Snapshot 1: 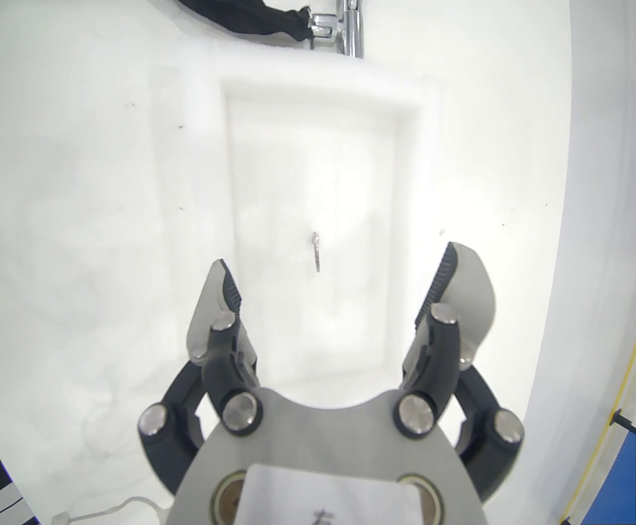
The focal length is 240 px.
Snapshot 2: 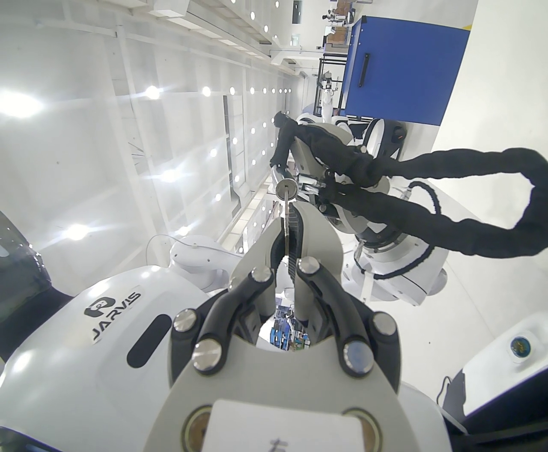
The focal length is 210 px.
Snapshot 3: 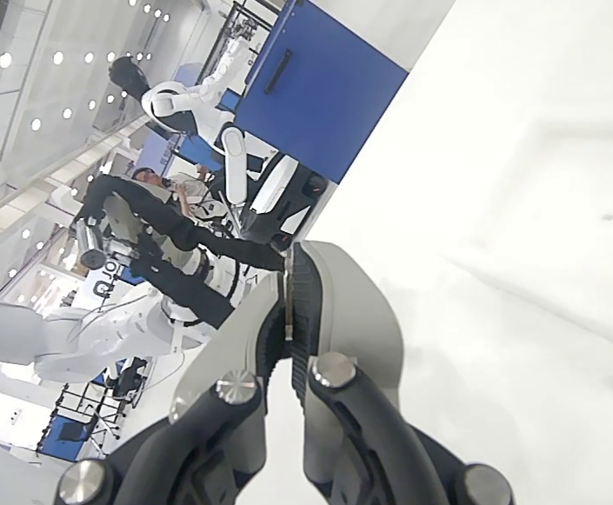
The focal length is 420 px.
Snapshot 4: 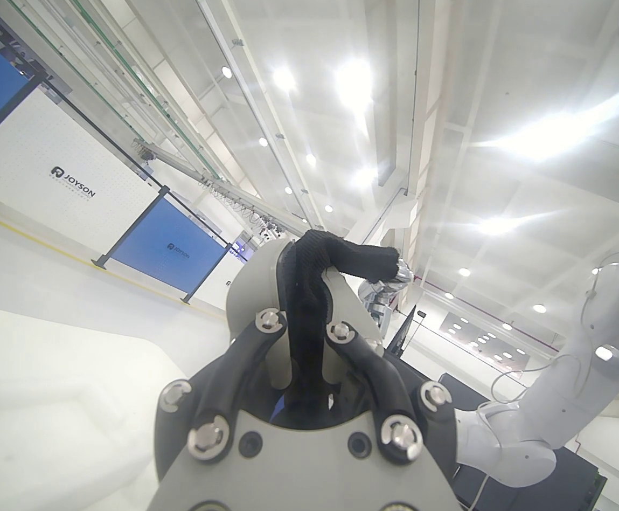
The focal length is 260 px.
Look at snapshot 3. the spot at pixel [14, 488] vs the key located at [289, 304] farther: spot at pixel [14, 488]
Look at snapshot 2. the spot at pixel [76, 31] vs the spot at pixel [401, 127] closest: spot at pixel [401, 127]
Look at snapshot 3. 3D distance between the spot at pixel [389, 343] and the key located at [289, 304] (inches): 1.2
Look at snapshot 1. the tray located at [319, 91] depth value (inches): 5.9
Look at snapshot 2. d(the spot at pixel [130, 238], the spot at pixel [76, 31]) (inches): 112.8
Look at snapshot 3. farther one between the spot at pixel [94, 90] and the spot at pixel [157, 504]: spot at pixel [94, 90]
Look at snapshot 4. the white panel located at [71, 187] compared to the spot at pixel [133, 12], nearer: white panel located at [71, 187]
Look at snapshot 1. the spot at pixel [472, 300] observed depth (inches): 3.4
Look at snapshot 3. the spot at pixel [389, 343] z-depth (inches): 4.0
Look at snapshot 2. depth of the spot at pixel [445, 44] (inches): 31.9
